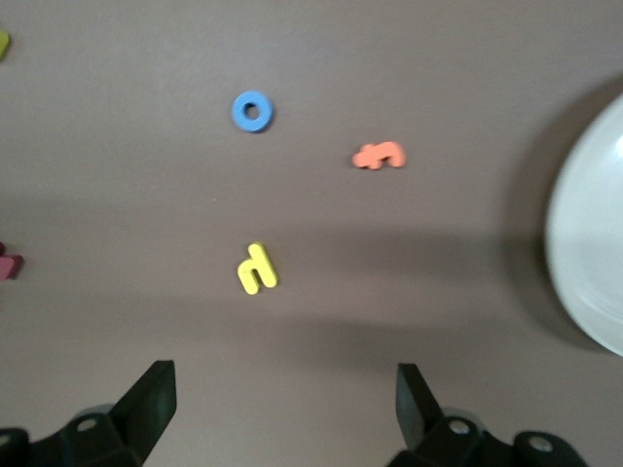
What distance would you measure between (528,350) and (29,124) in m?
0.392

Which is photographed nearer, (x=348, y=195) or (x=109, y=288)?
(x=348, y=195)

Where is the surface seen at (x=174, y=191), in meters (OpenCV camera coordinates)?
(-0.098, -0.031, 0.265)

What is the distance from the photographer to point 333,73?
0.243 metres

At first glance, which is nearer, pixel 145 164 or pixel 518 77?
pixel 518 77

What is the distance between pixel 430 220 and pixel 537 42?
0.419ft

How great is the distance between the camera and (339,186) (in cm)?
25.8

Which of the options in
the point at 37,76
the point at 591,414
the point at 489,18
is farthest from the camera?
the point at 591,414

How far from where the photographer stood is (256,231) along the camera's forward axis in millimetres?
268

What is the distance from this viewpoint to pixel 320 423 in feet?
0.978

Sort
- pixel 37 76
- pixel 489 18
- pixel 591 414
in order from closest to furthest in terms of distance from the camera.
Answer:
pixel 489 18
pixel 37 76
pixel 591 414

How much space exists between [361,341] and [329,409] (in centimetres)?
6.4

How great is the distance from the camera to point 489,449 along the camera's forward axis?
0.101 metres

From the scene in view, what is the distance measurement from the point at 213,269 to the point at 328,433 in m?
0.160

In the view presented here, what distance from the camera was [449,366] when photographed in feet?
0.923

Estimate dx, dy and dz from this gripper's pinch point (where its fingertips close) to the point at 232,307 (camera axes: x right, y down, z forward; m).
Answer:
(-0.050, -0.005, 0.118)

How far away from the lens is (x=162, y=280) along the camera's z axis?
11.03 inches

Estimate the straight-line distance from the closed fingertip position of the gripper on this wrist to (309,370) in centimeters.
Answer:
13.3

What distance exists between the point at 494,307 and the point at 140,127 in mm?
279

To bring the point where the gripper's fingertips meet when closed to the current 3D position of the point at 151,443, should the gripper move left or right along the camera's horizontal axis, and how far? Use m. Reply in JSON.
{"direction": "left", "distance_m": 0.045}

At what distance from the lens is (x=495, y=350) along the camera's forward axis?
0.908 feet

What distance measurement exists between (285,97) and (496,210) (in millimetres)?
161

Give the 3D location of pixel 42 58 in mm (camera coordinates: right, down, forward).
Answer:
(-183, -119, 251)

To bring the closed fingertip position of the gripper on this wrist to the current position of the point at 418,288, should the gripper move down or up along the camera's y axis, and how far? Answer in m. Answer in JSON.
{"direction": "up", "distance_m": 0.021}

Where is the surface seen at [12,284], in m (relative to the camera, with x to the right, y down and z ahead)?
(-0.233, 0.038, 0.288)

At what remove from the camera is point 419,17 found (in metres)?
0.234
